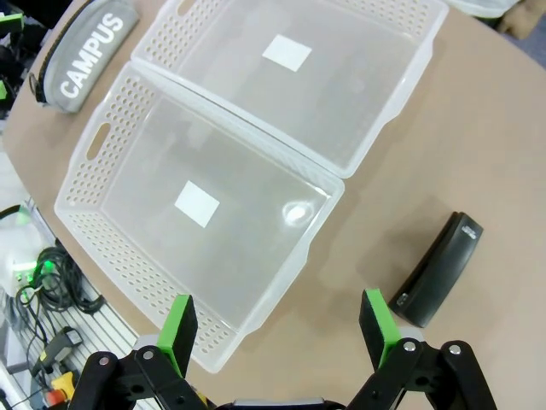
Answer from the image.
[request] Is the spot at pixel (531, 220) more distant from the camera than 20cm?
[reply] yes
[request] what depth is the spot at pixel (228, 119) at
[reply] around 28cm
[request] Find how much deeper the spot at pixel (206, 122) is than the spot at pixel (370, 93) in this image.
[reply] around 5cm
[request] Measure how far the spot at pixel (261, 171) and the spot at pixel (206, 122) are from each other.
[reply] around 9cm
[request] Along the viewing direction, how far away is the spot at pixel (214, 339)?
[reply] around 30cm
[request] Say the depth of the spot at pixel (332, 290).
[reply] around 31cm
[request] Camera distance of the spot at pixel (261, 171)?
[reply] around 33cm
